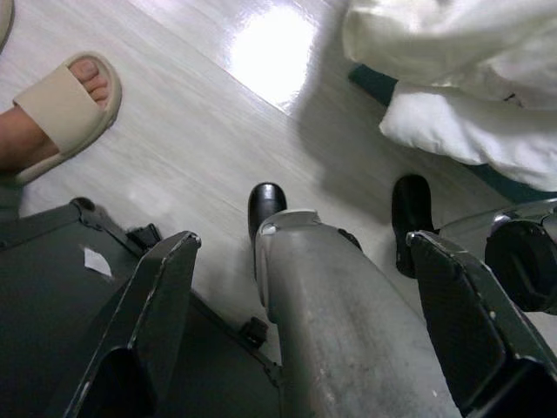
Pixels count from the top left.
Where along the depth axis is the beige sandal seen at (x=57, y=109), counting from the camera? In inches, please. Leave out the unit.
20.5
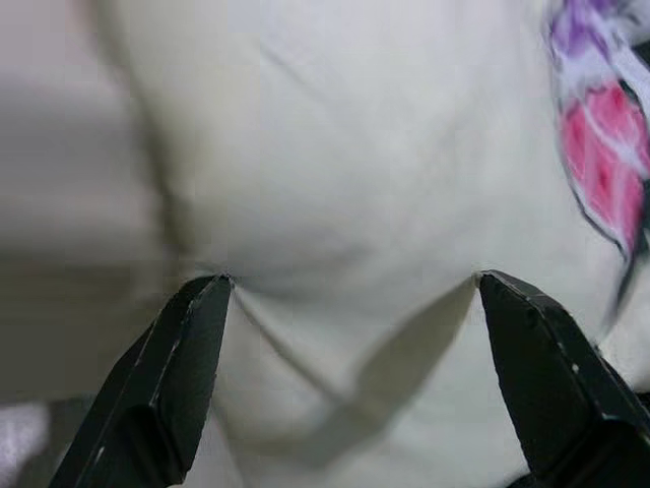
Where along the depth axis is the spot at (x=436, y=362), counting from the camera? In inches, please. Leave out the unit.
5.0
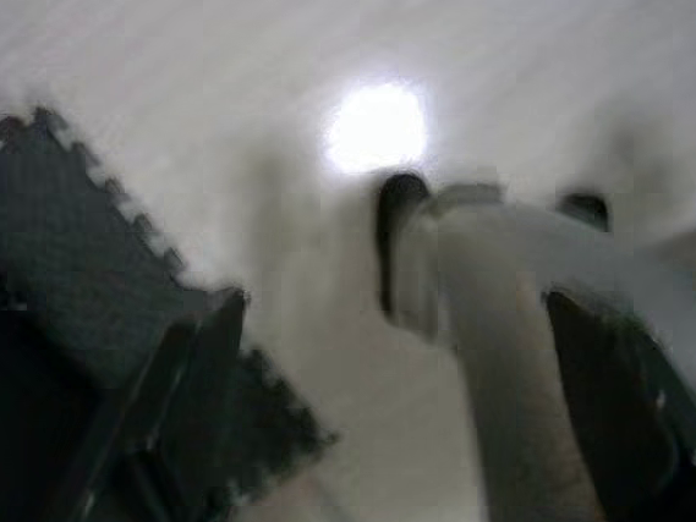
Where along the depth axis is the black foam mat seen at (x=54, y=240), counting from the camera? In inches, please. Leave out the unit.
22.7
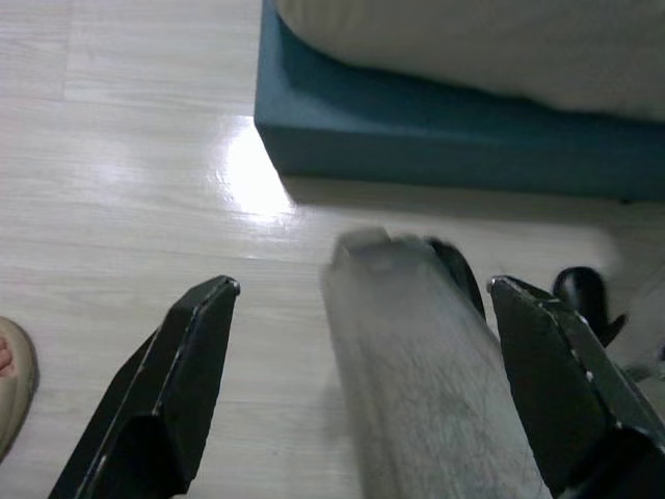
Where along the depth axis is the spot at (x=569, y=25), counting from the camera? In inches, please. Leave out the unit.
10.5
